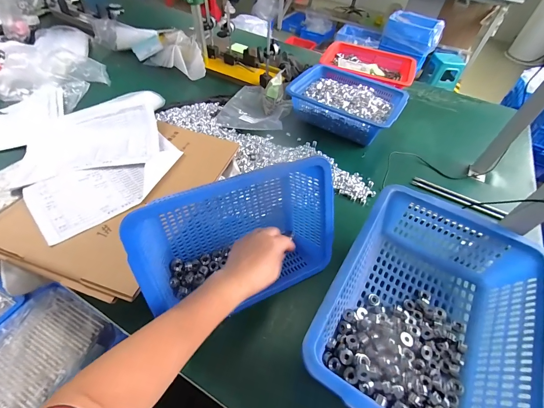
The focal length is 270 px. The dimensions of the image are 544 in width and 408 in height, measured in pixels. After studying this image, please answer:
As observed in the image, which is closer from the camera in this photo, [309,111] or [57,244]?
[57,244]

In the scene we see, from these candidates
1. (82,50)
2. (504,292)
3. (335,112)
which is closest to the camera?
(504,292)

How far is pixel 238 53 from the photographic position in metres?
1.015

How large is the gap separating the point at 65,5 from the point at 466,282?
1688 millimetres

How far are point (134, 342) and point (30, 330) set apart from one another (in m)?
0.635

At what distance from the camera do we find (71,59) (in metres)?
0.871

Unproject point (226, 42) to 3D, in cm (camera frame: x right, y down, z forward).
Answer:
(-17.3, -60.9, 103.4)

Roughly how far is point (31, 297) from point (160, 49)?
89.9 cm

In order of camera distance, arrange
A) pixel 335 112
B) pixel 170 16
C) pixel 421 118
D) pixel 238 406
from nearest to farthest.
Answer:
pixel 238 406 → pixel 335 112 → pixel 421 118 → pixel 170 16

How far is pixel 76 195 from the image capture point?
51.2 cm

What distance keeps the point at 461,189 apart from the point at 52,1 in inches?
70.00

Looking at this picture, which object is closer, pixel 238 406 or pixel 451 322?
pixel 238 406

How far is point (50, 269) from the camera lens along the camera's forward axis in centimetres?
42.5

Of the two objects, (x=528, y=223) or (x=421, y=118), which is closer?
(x=528, y=223)

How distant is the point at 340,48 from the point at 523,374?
1107mm

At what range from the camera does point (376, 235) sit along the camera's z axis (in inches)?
21.28

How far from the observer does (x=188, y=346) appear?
0.335m

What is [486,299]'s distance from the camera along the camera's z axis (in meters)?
0.472

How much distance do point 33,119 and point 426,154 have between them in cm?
107.5

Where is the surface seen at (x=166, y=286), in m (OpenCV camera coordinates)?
(-0.165, 0.130, 0.430)

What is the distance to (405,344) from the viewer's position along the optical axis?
417 mm

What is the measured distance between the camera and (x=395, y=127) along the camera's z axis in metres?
0.877

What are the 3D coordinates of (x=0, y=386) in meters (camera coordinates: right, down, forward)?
(-0.647, 0.435, 0.655)
